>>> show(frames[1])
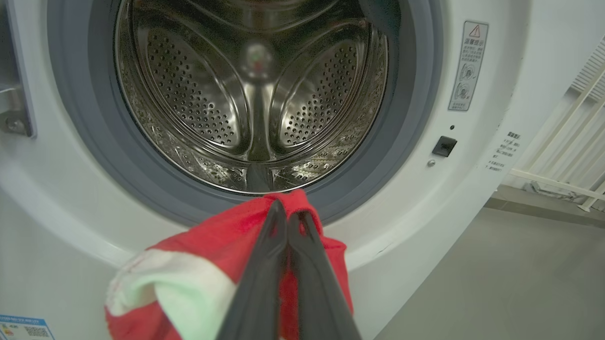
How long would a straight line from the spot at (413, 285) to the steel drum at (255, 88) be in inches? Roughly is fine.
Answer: About 17 inches.
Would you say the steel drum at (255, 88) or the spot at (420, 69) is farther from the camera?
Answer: The steel drum at (255, 88).
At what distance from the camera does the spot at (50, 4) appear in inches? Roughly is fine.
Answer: About 5 inches.
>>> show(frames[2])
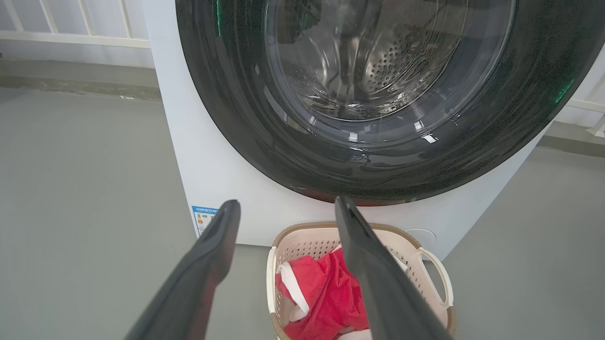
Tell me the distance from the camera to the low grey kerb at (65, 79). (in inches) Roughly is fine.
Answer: About 33 inches.
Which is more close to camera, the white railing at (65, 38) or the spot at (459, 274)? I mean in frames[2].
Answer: The spot at (459, 274).
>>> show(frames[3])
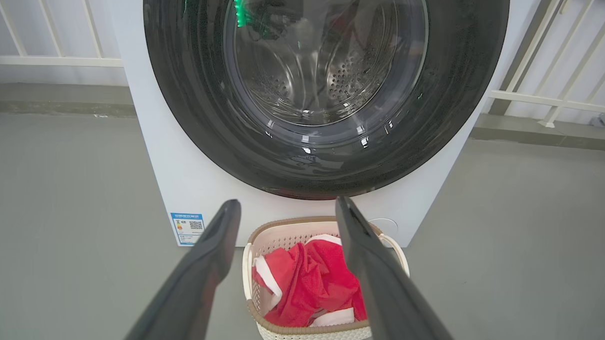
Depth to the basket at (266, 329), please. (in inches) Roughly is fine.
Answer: About 14 inches.
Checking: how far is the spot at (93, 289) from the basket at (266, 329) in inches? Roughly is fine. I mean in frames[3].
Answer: About 15 inches.
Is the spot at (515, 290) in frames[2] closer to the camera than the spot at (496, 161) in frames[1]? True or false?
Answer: False.
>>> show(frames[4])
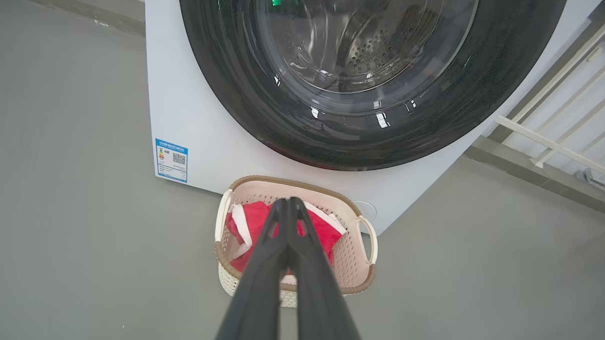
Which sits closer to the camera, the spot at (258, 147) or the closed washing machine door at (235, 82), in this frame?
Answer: The closed washing machine door at (235, 82).
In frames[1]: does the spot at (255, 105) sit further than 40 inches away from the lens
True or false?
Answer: False.
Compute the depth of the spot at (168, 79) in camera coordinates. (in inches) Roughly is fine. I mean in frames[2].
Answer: About 12 inches.
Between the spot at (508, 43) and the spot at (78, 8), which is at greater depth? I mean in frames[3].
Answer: The spot at (78, 8).
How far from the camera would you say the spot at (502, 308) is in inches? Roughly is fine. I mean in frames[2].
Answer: About 19 inches.
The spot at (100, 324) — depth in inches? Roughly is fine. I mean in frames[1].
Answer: About 12 inches.
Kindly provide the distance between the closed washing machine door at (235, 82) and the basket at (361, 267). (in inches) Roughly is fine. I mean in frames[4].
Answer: About 15 inches.
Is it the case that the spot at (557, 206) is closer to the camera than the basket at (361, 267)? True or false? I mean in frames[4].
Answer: False.
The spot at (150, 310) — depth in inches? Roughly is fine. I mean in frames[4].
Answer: About 15 inches.
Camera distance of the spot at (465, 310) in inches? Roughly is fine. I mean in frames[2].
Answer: About 19 inches.
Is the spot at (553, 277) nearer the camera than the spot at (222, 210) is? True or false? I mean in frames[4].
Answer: False.
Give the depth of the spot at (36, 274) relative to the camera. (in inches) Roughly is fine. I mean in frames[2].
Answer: About 17 inches.
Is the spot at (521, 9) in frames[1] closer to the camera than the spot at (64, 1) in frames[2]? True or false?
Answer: True.
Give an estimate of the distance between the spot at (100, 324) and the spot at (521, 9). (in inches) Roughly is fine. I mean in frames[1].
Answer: About 22 inches.
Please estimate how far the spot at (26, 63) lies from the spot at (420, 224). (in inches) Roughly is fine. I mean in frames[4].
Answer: About 46 inches.
